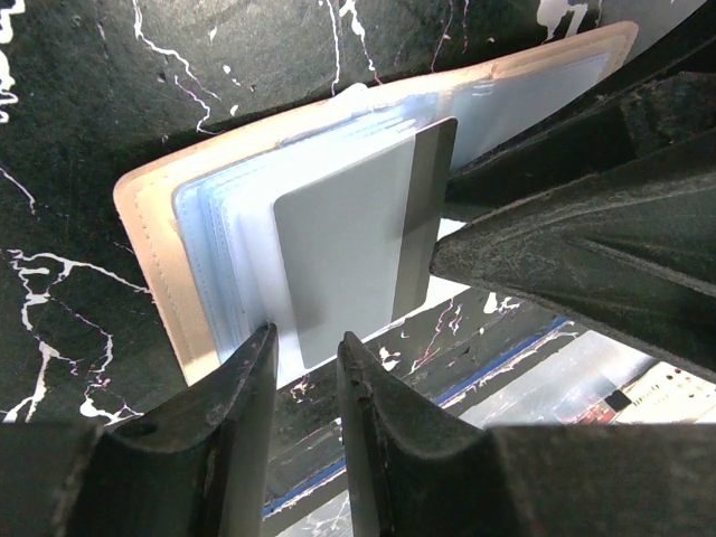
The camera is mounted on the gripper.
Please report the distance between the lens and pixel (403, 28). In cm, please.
11.5

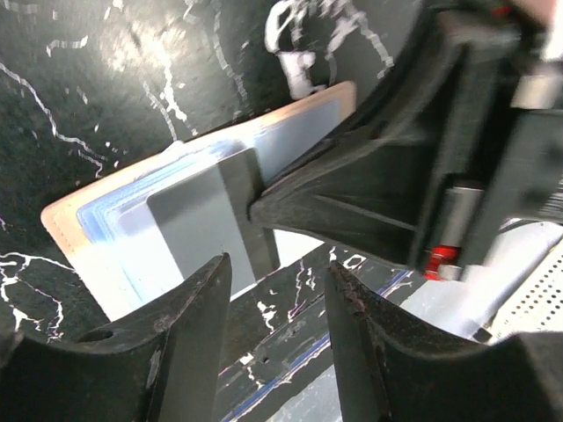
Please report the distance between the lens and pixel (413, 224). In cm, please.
15.5

